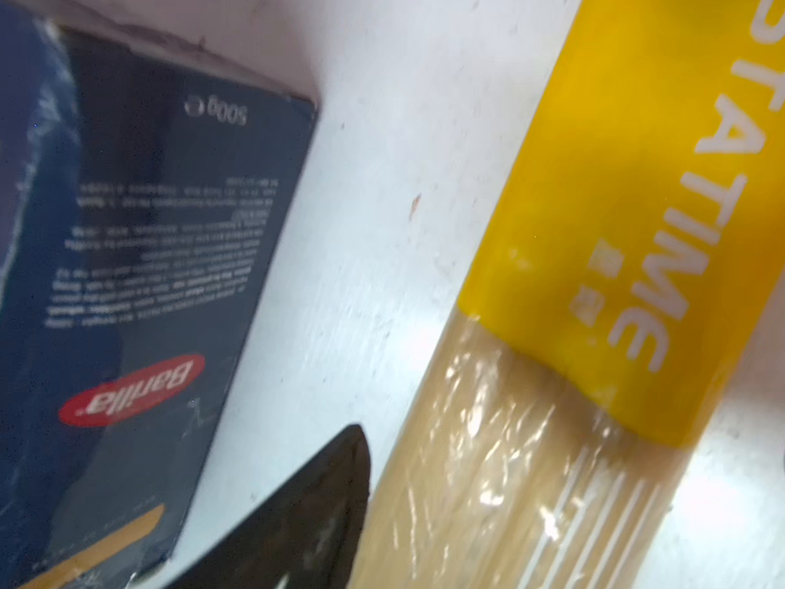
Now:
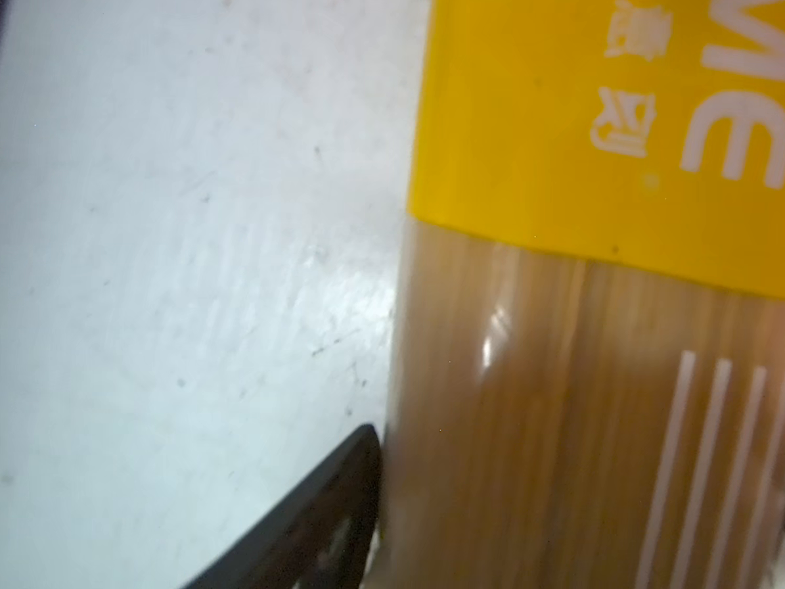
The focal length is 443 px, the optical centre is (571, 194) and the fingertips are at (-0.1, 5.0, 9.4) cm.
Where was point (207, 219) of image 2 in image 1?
[382, 343]
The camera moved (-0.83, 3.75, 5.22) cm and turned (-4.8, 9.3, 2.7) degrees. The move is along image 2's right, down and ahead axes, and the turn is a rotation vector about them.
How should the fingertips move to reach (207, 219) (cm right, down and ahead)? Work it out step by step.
In image 1: (382, 343)
Lens distortion: small, but non-square pixels can throw off triangulation
Depth by eye ~ 10.0 cm
Right of the camera = (x - centre x) * depth / focal length = (207 - 571) * 10.0 / 443 = -8.2 cm
Down from the camera = (y - centre y) * depth / focal length = (219 - 194) * 10.0 / 443 = 0.6 cm
From the fingertips = (right, down, depth) - fingertips = (-8.2, 0.6, 10.0) - (-0.1, 5.0, 9.4) = (-8.1, -4.4, 0.6) cm
If I closed now, would that point be between the fingertips? no
